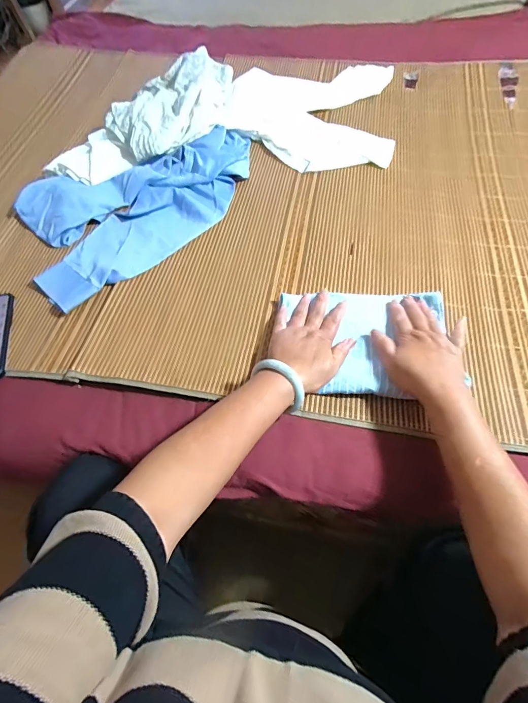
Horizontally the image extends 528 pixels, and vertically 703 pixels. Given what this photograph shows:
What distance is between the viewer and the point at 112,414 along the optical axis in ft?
1.636

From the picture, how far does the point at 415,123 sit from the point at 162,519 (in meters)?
0.935

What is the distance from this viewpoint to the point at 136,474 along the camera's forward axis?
1.114 feet

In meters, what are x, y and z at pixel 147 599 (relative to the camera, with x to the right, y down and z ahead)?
(-0.093, 0.197, 0.285)

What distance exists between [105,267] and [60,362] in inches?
6.77

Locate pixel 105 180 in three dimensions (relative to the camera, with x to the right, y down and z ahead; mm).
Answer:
(-306, -329, 692)

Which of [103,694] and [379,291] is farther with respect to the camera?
[379,291]

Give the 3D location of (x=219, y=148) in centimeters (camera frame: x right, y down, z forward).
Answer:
(-9.0, -41.1, 72.8)

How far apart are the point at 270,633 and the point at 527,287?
600 mm

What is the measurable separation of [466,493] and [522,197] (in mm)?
609

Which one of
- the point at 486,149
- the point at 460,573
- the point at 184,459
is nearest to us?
the point at 184,459

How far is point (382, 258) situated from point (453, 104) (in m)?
0.528

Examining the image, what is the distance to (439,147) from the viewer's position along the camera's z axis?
759 mm

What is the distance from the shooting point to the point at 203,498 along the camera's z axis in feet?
1.173

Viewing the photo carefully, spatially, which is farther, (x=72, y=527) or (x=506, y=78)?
(x=506, y=78)

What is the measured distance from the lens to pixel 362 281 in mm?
585

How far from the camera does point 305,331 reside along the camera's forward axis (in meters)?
0.503

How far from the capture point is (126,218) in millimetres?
662

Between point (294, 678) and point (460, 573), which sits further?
point (460, 573)

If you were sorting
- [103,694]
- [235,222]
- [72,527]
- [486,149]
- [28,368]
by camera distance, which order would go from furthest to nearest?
1. [486,149]
2. [235,222]
3. [28,368]
4. [72,527]
5. [103,694]

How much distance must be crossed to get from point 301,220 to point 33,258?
1.580ft

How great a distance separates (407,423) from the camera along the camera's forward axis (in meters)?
0.464

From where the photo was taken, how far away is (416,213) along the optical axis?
2.186 ft
